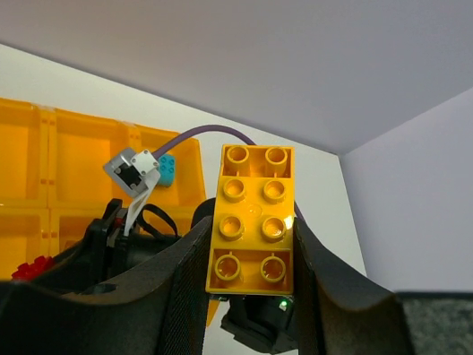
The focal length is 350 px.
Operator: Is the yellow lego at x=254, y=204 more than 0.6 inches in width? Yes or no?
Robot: Yes
